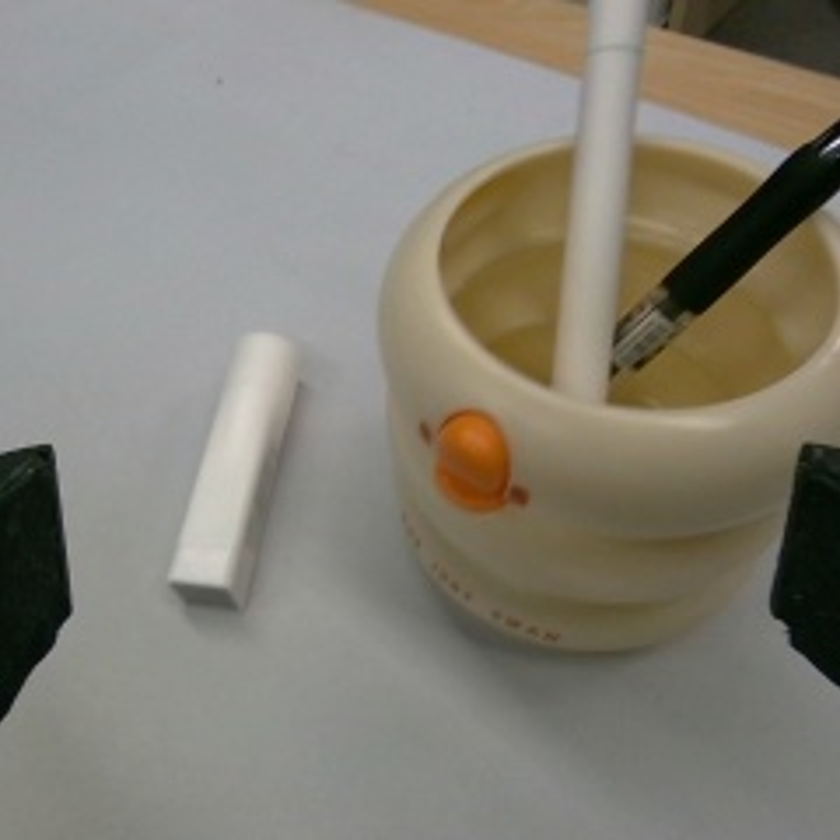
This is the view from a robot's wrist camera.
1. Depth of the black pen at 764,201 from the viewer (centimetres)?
Around 14.0 cm.
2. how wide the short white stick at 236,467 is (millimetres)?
It measures about 23 mm.
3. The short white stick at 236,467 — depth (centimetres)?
About 23.0 cm.
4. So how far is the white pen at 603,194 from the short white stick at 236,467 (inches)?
Roughly 5.1 in.
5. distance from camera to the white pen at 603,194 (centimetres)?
Roughly 15.7 cm.
